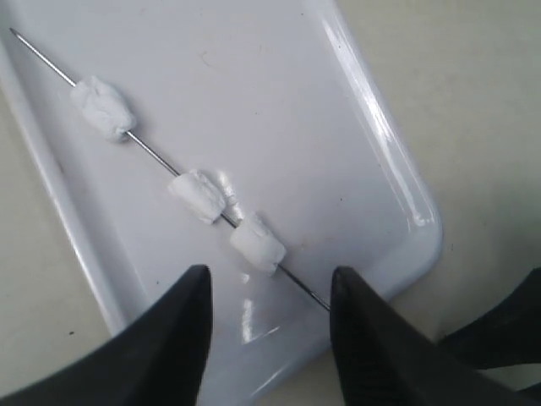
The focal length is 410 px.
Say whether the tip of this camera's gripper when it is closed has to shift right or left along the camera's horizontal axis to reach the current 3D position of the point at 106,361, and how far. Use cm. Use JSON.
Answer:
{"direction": "left", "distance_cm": 2.9}

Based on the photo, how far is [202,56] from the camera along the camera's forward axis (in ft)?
0.730

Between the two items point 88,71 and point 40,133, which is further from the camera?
point 88,71

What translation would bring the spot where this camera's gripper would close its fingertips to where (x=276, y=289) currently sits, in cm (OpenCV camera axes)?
(0.2, 2.1, 8.7)

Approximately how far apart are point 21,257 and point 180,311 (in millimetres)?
110

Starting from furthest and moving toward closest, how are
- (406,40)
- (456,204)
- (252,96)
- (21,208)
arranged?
(406,40), (456,204), (252,96), (21,208)

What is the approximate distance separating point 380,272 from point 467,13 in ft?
0.793

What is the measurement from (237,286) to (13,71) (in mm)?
133

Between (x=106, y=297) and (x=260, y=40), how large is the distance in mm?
161

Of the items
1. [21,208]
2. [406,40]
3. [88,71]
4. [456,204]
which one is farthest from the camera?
[406,40]

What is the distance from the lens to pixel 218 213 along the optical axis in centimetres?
19.0

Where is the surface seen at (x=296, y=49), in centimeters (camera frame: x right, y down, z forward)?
(1.6, -8.1, 25.2)

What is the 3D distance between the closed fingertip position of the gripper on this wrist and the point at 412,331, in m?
0.045

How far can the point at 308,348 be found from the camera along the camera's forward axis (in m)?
0.205

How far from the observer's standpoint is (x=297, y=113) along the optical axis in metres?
0.240

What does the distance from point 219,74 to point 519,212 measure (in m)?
0.239

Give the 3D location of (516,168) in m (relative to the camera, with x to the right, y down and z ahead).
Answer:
(0.188, -0.011, 0.320)

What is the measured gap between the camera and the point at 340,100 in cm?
25.6

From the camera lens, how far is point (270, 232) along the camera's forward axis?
19.8 centimetres

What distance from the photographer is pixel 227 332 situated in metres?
0.191

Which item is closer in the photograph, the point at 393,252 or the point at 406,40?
the point at 393,252

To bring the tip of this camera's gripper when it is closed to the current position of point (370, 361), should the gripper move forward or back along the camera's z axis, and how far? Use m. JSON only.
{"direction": "back", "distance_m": 0.038}

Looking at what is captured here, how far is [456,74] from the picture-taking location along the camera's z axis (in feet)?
1.045

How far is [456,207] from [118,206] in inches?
8.46

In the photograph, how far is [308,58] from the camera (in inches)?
10.02

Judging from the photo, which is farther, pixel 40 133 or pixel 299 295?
pixel 299 295

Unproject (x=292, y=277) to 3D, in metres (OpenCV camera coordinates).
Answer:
(0.011, 0.047, 0.208)
